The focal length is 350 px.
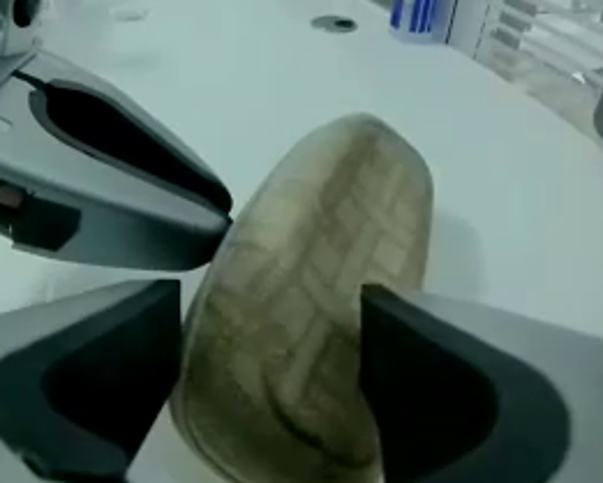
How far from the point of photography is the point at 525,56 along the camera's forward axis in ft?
1.03

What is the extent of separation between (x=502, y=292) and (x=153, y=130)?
0.21m

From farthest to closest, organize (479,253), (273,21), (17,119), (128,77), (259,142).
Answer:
(273,21), (128,77), (259,142), (479,253), (17,119)

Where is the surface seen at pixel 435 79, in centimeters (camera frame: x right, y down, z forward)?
(15.2, -16.7, 34.4)

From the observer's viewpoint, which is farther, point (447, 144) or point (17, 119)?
point (447, 144)

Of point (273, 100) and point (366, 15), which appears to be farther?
point (366, 15)

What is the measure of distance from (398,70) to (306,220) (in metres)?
0.32

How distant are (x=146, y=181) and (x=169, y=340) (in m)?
0.06

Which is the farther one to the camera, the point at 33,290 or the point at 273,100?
the point at 273,100

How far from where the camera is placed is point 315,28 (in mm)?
415

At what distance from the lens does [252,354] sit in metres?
0.10

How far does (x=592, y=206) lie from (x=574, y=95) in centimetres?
12.8

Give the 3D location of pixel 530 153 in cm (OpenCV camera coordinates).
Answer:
(20.2, -6.3, 27.7)

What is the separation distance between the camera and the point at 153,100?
306 millimetres

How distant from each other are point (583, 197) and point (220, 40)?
42.9cm

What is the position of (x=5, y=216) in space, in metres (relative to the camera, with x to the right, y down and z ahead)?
(-0.092, -0.001, 0.091)

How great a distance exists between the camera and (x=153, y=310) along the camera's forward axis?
0.08 m

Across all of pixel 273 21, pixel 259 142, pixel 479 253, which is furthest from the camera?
pixel 273 21

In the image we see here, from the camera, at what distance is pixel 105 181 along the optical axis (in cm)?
10.2

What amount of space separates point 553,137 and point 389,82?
0.17 metres

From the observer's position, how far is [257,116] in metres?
0.30

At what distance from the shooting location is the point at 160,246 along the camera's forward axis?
0.12m

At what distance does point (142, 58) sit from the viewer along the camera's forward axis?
0.35m
